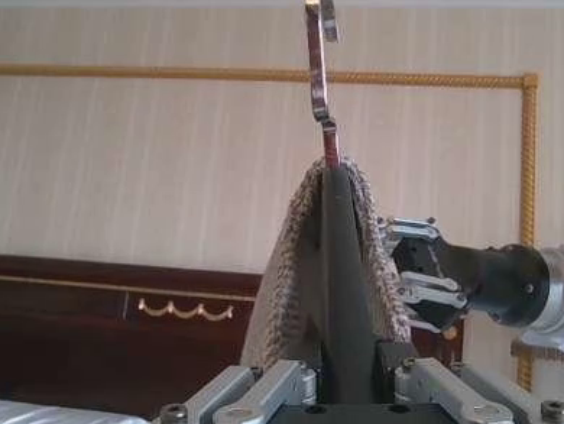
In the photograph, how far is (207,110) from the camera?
225.5 cm

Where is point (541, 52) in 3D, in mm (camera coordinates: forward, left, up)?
(2054, -958, 587)

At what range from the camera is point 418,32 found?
2.166m

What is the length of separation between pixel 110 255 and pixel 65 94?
2.353 feet

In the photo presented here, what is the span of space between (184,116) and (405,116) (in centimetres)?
85.7

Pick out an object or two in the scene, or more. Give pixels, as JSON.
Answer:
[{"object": "black hanger", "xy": [340, 290]}]

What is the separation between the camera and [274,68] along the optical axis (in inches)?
88.26

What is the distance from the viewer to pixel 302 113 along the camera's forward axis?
7.135ft

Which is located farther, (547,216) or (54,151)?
(54,151)

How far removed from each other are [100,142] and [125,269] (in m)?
0.552

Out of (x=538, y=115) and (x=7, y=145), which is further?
(x=7, y=145)

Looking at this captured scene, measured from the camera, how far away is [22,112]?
2413mm

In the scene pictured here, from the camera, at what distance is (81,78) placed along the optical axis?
7.861ft

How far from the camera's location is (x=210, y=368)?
1963 mm

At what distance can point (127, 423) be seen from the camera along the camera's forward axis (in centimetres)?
183.5

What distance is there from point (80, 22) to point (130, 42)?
0.262m

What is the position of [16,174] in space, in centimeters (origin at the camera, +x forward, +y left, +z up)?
(234.7, 106.3, 15.0)
